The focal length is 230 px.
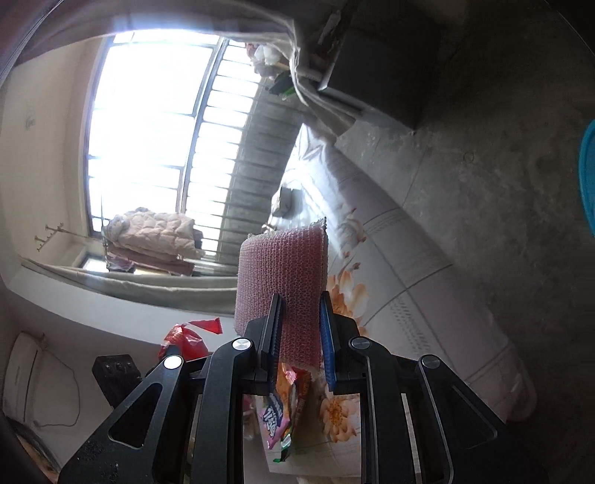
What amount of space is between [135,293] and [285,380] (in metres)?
1.508

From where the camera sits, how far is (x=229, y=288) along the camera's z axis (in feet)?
5.242

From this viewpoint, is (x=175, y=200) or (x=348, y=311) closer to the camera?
(x=348, y=311)

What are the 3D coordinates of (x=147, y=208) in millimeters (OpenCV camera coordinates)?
(-1722, -420, 2086)

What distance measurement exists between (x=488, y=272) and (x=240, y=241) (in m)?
2.433

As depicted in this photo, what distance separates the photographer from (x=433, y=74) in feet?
2.086

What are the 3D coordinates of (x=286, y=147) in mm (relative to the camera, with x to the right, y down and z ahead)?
(-166, -945, 2065)

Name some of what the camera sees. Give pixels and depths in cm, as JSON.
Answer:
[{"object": "pink sponge", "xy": [283, 276], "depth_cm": 12.2}]

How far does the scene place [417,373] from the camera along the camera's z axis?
62mm

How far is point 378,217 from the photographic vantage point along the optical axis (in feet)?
0.823

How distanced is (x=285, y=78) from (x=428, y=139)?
105.9cm

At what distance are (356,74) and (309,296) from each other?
80.2 centimetres

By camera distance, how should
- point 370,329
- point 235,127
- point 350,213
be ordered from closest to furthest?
point 370,329 → point 350,213 → point 235,127

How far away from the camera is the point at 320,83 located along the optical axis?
0.677 meters

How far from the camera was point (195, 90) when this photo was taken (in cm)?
161.2

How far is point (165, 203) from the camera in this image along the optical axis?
7.063 feet

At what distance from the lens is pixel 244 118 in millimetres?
1812

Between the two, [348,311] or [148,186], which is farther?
[148,186]
